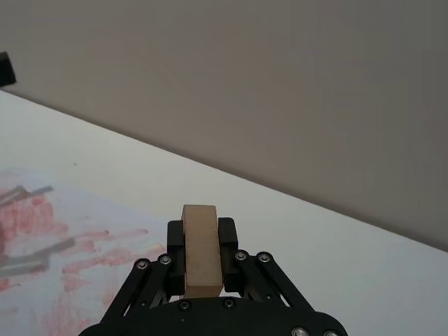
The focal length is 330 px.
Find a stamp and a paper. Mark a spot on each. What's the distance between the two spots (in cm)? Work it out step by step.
Stamp: at (201, 258), depth ≈ 15.2 cm
Paper: at (24, 228), depth ≈ 32.4 cm
Offset in the image plane ≈ 17.1 cm
Depth offset = 32.4 - 15.2 = 17.2 cm
Straight-line distance = √(offset in the image plane² + depth offset²) = √(17.1² + 17.2²) = 24.3 cm
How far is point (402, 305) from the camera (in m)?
0.28
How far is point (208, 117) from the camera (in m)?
0.39
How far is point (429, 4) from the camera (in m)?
0.25
